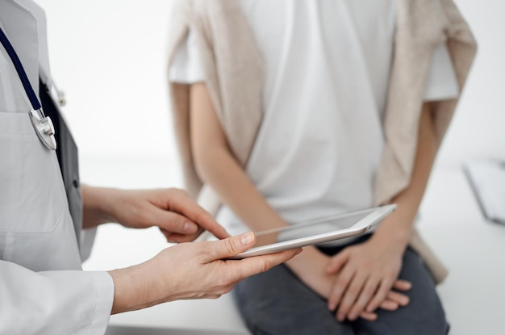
The stethoscope chest piece at (43, 128) is how far from pixel (323, 102) (inches)? Tell me briefly.
Answer:
Looks like 17.0 in.
Distance of the stethoscope chest piece from the lens (inches)? Tell me briefly.
Answer:
Approximately 32.9 in.
Tell me the distance between the camera and pixel (323, 102). Answer in inches. Tell me briefly.
Answer:
Close to 44.6 in.
What is the depth value of pixel (352, 159) (inches)? Answer in a sentence.
Answer:
I'd say 46.0 in.
Which one is more in the foreground, pixel (331, 286) or pixel (7, 214)? Answer in a sentence.
Answer:
The closer one is pixel (7, 214).
